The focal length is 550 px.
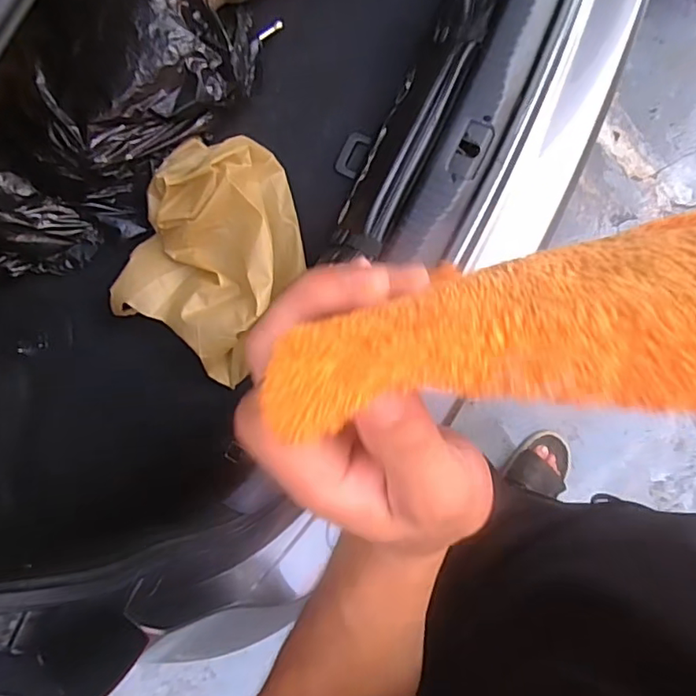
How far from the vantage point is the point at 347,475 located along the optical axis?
0.194 meters

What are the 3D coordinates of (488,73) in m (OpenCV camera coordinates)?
(0.171, -0.335, 0.657)

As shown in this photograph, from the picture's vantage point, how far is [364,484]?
0.197 metres

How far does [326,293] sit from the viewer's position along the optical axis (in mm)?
175

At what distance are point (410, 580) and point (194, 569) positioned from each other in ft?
1.374

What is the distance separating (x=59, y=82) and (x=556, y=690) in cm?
82.1

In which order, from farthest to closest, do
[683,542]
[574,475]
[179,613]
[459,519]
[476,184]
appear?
[574,475], [476,184], [179,613], [683,542], [459,519]

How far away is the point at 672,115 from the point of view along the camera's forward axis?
48.93 inches

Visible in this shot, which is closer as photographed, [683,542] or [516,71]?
[683,542]

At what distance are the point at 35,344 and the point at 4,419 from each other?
5.65 inches

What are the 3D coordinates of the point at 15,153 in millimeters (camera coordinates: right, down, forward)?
(-485, -285, 776)

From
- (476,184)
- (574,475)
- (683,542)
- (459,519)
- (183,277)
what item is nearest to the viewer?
(459,519)

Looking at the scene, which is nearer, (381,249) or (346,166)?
(381,249)

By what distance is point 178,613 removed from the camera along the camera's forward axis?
23.39 inches

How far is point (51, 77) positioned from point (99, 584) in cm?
62.7

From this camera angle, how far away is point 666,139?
49.19 inches

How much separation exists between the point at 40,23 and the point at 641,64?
124.2 cm

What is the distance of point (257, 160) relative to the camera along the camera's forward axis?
759 mm

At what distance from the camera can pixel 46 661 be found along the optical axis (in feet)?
1.427

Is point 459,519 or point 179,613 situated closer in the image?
point 459,519

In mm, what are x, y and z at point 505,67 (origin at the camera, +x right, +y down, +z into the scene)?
(189, -339, 650)

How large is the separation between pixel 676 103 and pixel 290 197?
995 millimetres

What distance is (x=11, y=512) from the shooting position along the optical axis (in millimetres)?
910
